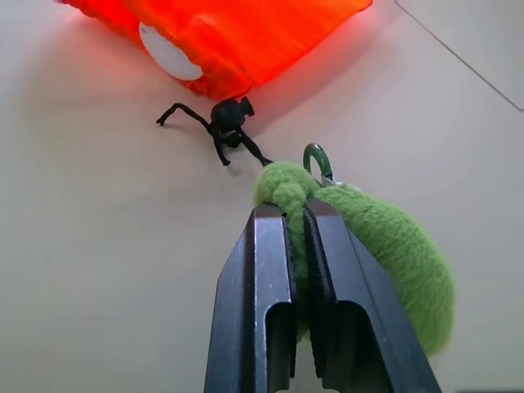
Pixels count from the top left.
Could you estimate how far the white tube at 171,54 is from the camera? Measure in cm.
16.7 cm
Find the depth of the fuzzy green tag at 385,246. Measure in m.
0.089 m
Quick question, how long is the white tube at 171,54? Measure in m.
0.040 m
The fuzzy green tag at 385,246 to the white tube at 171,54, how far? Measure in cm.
14.2 cm
